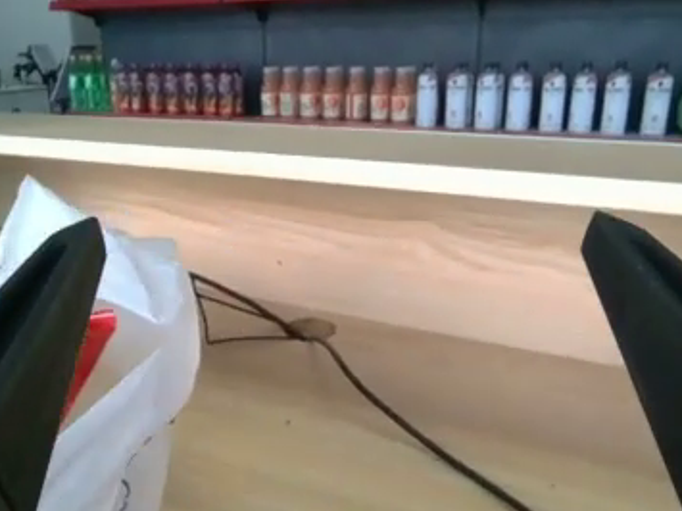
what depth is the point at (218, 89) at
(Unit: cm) around 191.7 centimeters
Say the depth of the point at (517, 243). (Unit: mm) around 435 millimeters
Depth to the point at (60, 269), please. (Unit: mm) around 101 millimeters
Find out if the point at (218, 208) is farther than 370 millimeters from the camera yes
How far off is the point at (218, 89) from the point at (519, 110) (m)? around 0.885 meters
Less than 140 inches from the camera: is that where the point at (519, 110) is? yes
